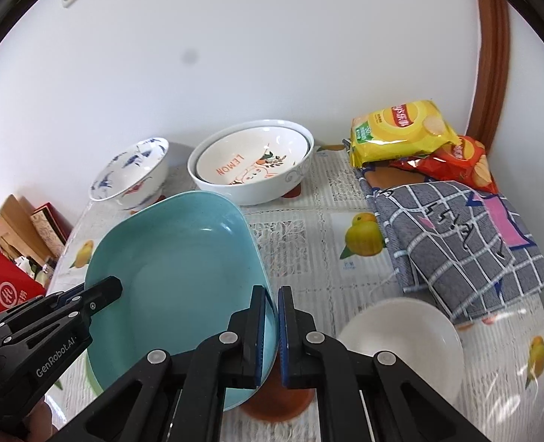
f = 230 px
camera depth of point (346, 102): 38.6 cm
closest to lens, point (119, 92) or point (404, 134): Point (404, 134)
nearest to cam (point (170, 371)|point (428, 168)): Point (170, 371)
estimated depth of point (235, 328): 8.4 cm
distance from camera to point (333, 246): 27.6 cm
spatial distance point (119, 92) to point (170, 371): 50.8 cm
